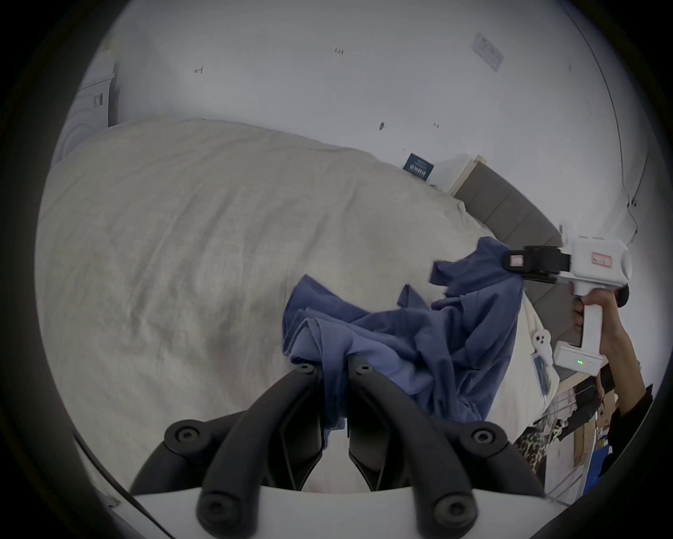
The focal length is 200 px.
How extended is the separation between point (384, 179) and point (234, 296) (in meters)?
0.655

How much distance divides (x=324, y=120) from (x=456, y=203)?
791 millimetres

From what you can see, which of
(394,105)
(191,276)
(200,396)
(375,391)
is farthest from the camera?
(394,105)

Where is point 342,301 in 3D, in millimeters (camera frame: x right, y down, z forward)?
(7, 41, 257)

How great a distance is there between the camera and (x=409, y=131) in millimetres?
834

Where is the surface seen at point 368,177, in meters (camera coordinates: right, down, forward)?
(0.105, -0.312, 0.620)

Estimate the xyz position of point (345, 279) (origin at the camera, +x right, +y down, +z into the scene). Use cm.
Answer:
(1.2, 1.4, 29.6)

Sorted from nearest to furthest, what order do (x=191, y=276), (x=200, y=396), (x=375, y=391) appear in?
(x=375, y=391) → (x=200, y=396) → (x=191, y=276)

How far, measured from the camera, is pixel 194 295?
0.623 feet

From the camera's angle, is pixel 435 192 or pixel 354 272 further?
pixel 435 192

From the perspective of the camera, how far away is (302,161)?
52.5 centimetres

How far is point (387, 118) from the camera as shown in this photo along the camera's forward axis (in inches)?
30.92

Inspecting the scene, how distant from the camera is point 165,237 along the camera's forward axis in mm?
211

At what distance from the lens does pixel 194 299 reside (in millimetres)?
188

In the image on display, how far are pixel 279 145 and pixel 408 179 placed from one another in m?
0.586

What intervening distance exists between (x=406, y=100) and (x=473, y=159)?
0.557 meters

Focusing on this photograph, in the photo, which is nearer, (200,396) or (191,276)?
(200,396)

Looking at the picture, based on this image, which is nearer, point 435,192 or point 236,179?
point 236,179

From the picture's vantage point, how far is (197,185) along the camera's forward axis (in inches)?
11.65

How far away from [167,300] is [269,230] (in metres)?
0.181

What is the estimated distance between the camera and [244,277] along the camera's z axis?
0.765 feet

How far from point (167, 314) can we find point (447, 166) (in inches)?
53.81

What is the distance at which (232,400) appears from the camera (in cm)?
14.5
